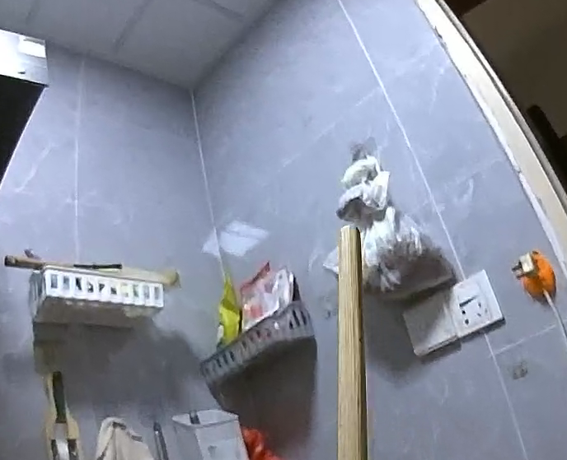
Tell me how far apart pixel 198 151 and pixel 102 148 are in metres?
0.322

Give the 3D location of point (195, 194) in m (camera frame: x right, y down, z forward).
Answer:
(-0.239, -0.102, 1.382)

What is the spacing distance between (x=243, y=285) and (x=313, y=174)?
0.294m

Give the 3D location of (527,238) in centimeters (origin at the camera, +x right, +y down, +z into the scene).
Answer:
(37.9, -0.1, 73.3)

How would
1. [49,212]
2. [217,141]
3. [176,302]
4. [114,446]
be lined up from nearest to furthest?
[114,446] → [49,212] → [176,302] → [217,141]

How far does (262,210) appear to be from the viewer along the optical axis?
121.6 centimetres

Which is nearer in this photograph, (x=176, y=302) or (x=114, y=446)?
(x=114, y=446)

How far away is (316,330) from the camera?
1.008 m

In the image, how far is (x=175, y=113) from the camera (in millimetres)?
1524

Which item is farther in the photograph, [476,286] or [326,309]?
[326,309]

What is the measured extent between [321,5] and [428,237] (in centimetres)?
74.6

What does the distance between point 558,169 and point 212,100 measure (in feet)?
3.407

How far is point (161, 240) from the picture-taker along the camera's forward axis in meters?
1.210

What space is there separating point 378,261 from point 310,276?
255mm

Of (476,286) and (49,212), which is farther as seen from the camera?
(49,212)

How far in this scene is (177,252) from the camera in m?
1.222

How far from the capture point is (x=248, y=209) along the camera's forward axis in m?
1.259

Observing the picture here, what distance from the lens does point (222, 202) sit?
1.350 meters

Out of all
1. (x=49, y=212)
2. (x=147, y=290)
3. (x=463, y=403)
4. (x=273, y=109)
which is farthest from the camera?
(x=273, y=109)

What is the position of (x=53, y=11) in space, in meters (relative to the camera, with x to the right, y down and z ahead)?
(-0.643, -0.649, 1.233)

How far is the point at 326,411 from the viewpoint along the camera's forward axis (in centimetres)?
94.1

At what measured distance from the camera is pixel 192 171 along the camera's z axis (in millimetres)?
1423

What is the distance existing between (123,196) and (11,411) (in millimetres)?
599
